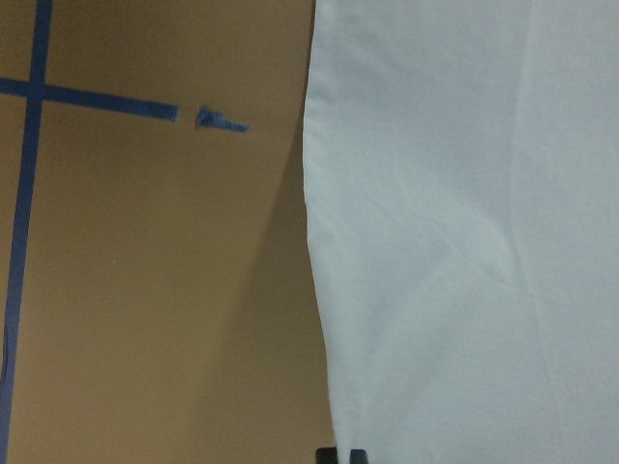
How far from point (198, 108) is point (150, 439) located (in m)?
0.232

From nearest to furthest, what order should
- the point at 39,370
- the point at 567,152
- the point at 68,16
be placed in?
the point at 68,16 < the point at 39,370 < the point at 567,152

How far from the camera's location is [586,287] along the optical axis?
309 millimetres

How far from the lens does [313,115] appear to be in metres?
0.326

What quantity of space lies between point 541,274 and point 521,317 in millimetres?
36

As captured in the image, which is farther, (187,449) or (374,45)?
(187,449)

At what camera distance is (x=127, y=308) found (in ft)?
1.019

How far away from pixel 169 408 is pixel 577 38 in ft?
1.320

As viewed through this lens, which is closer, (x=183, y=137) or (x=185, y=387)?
(x=183, y=137)

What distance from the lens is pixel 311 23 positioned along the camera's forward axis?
0.970 feet

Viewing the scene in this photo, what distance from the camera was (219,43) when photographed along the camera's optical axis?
0.958 ft

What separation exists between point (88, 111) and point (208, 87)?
78 millimetres

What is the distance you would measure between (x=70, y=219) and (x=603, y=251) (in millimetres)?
361

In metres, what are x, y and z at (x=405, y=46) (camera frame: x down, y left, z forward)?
(-0.121, -0.062, 0.289)

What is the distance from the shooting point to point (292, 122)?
32.1cm

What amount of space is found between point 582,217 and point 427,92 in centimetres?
14.7

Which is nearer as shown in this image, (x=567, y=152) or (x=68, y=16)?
(x=68, y=16)

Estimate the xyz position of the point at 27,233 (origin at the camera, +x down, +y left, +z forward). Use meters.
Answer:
(-0.001, 0.188, 0.298)

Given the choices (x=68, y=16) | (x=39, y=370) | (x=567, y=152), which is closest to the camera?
(x=68, y=16)

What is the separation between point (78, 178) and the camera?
11.62 inches

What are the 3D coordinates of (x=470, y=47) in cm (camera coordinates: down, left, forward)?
(-12.3, -10.6, 29.6)

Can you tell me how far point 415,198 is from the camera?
327 millimetres

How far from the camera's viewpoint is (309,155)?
0.326m
